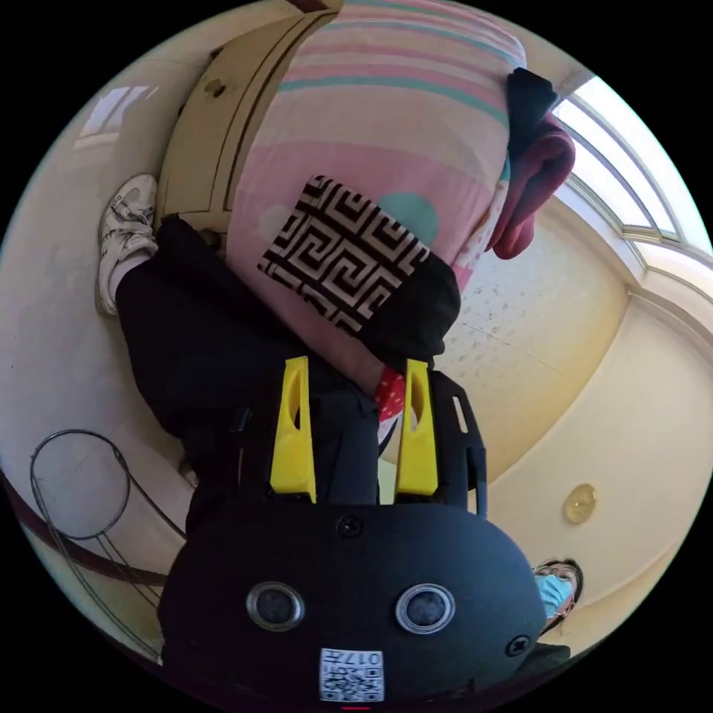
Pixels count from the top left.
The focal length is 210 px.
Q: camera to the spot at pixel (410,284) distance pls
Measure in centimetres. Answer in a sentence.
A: The camera is separated from the spot at pixel (410,284) by 16.9 centimetres.
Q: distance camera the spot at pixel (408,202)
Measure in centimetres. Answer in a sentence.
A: The depth of the spot at pixel (408,202) is 13.8 centimetres.
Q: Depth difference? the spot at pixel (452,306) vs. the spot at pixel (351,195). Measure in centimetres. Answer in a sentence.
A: The difference in camera distance, the spot at pixel (452,306) minus the spot at pixel (351,195), is 4.3 centimetres.
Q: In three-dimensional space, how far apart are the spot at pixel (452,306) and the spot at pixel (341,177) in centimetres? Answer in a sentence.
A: The spot at pixel (452,306) and the spot at pixel (341,177) sit about 15.2 centimetres from each other.
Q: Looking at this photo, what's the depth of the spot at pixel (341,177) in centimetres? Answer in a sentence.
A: The scene depth at the spot at pixel (341,177) is 13.3 centimetres.
